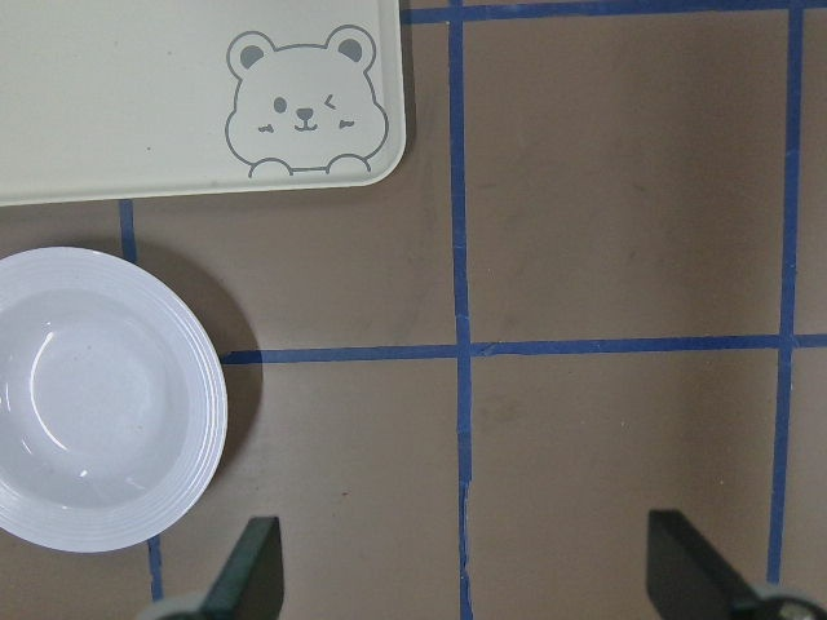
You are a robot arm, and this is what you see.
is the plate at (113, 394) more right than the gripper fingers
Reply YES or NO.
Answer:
NO
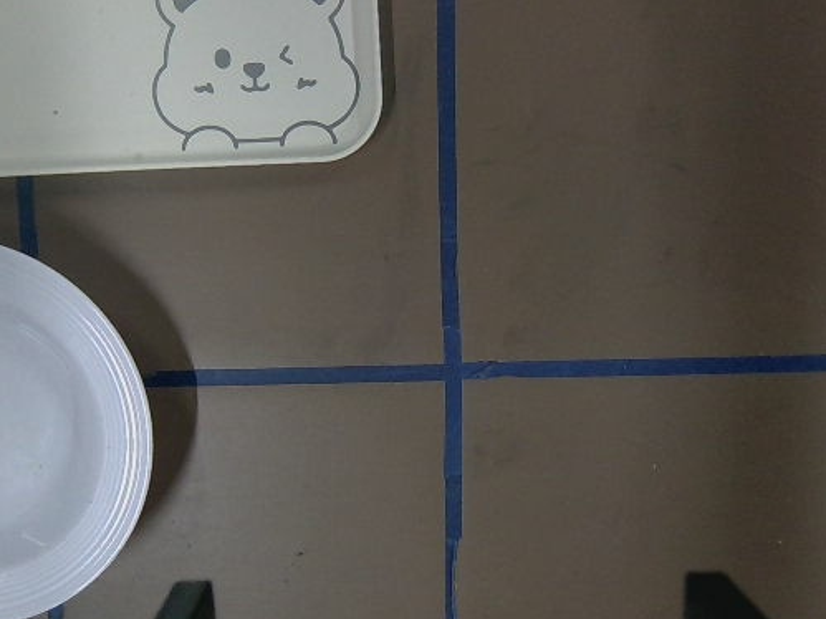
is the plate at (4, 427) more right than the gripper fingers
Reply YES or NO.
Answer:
NO
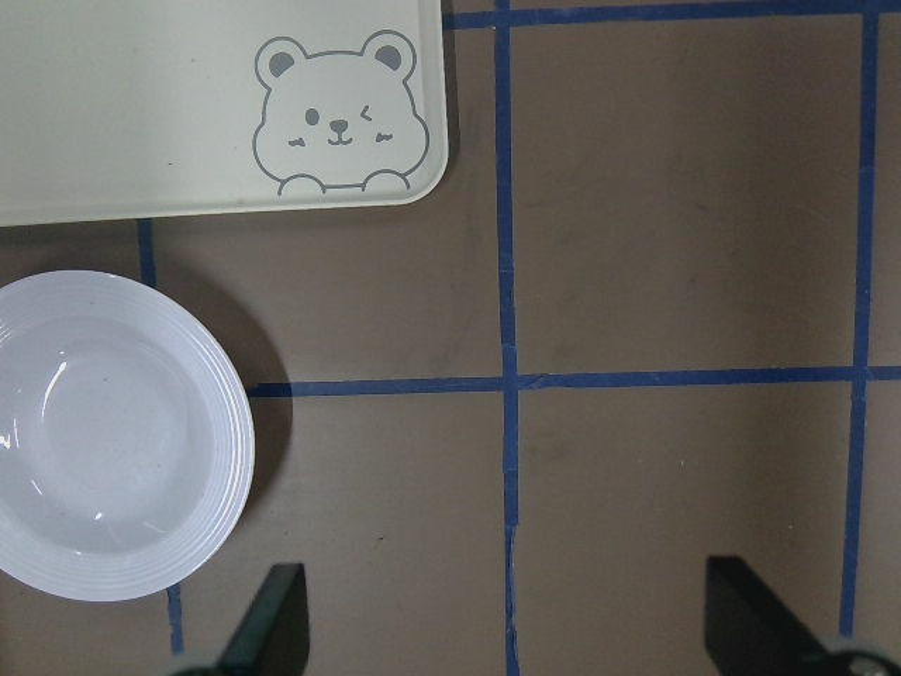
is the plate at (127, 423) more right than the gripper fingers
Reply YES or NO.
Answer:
NO
